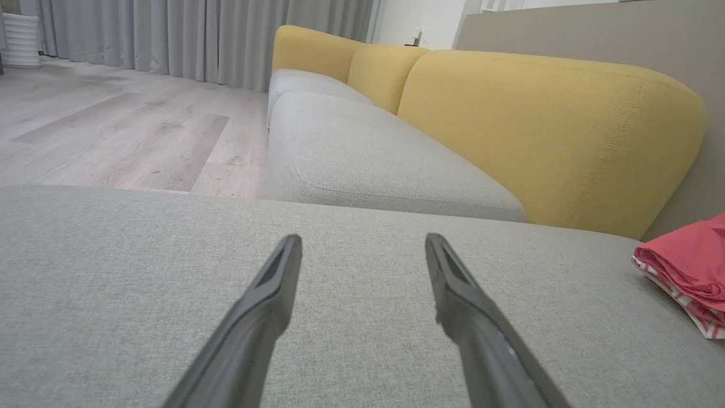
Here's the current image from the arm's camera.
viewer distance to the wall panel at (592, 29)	99.2cm.
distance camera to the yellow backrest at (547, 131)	74.2cm.
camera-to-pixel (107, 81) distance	231.0cm.
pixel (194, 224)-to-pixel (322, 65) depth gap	229.7cm.
